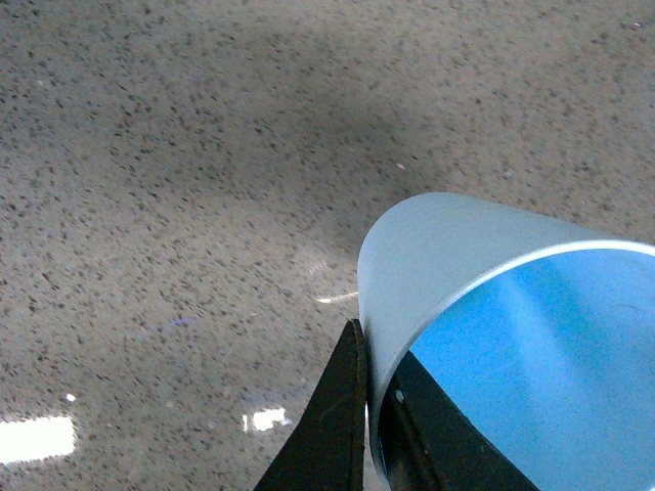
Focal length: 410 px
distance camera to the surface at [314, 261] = 190 mm
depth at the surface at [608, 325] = 114 mm
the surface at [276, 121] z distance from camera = 182 mm
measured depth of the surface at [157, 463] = 186 mm
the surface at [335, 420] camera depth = 67 mm
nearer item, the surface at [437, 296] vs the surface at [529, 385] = the surface at [437, 296]
